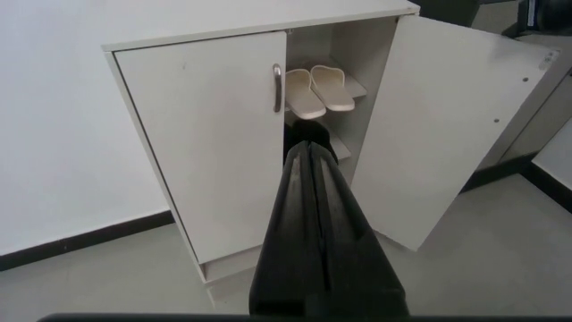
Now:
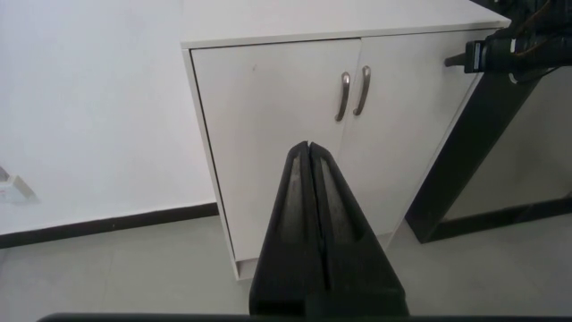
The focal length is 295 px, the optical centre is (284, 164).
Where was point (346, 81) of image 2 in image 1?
[277, 73]
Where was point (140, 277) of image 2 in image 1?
[101, 296]
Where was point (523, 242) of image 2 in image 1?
[468, 210]
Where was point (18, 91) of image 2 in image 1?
out of view
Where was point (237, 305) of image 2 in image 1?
[207, 308]
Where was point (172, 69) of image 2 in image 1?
[108, 76]
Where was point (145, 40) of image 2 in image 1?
[73, 48]
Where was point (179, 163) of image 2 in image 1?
[129, 173]
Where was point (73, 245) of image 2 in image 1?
[21, 274]
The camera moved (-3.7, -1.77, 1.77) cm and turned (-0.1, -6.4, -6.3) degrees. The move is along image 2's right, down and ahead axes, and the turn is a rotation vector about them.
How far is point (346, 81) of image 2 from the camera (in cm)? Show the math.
Same point in image 1: (277, 73)
Lens distortion: small
Corrected for the turn = (277, 73) rotated by (0.1, 6.4, 6.3) degrees = (320, 74)
Shift in x = 320 − 346 = -26 px
Pixels from centre = 320 − 284 = 36 px
Depth = (focal length × move right − pixels from centre × move ahead) ÷ shift = (295 × (-3.7) − 36 × 1.77) ÷ (-26) = (-1091.5 − 63.72) ÷ (-26) = -1155.22 ÷ (-26) = 44.4 cm
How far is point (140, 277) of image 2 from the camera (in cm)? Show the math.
Same point in image 1: (101, 296)
Lens distortion: small
Corrected for the turn = (101, 296) rotated by (0.1, 6.4, 6.3) degrees = (132, 269)
Shift in x = 132 − 140 = -8 px, too small to triangulate
Depth ≈ 92.4 cm
